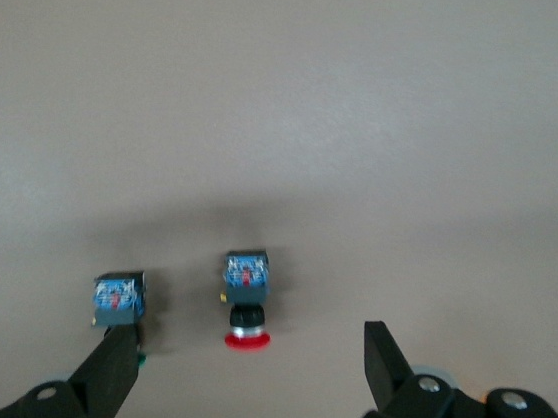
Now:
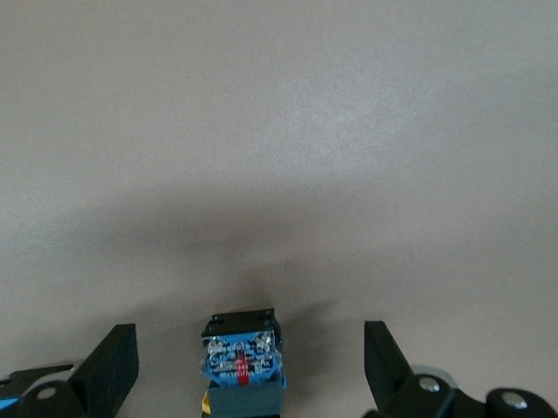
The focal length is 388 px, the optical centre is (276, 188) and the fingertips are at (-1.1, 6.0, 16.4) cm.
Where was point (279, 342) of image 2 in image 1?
[267, 266]
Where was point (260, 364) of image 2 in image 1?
[256, 275]
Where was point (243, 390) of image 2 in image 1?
[245, 289]
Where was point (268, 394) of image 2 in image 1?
[259, 292]
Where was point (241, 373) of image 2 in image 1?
[245, 279]
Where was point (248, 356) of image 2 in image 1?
[250, 269]
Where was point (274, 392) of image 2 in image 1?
[262, 292]
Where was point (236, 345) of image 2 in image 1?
[244, 263]
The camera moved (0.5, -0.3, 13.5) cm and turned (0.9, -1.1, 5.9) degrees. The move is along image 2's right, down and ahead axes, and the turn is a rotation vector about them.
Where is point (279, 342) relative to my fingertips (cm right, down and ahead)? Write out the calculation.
Same point in image 1: (267, 266)
Lens distortion: small
Without the rotation = (267, 266) rotated by (-0.9, 1.1, -5.9) degrees = (283, 272)
Shift in y = 272 - 342 = -70 px
Pixels from centre = 272 - 188 = 84 px
Depth = (focal length * move down - pixels from centre * move ahead) / shift = (388 * (-0.3) - 84 * 13.5) / (-70) = (-116.4 - 1134) / (-70) = -1250.4 / (-70) = 17.9 cm
Right of the camera = (x - centre x) * depth / focal length = (279 - 276) * 17.9 / 388 = 0.1 cm
Down from the camera = (y - centre y) * depth / focal length = (342 - 188) * 17.9 / 388 = 7.1 cm
From the fingertips = (right, down, depth) - fingertips = (0.1, 7.1, 17.9) - (-1.1, 6.0, 16.4) = (1.2, 1.1, 1.5) cm
Is that point where the fingertips would close? maybe
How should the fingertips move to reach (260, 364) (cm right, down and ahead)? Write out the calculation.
Same point in image 1: (256, 275)
Lens distortion: small
Without the rotation = (256, 275) rotated by (-0.9, 1.1, -5.9) degrees = (273, 283)
Shift in y = 283 - 364 = -81 px
Pixels from centre = 283 - 188 = 95 px
Depth = (focal length * move down - pixels from centre * move ahead) / shift = (388 * (-0.3) - 95 * 13.5) / (-81) = (-116.4 - 1282.5) / (-81) = -1398.9 / (-81) = 17.3 cm
Right of the camera = (x - centre x) * depth / focal length = (260 - 276) * 17.3 / 388 = -0.7 cm
Down from the camera = (y - centre y) * depth / focal length = (364 - 188) * 17.3 / 388 = 7.8 cm
From the fingertips = (right, down, depth) - fingertips = (-0.7, 7.8, 17.3) - (-1.1, 6.0, 16.4) = (0.4, 1.8, 0.9) cm
Is that point where the fingertips would close? no
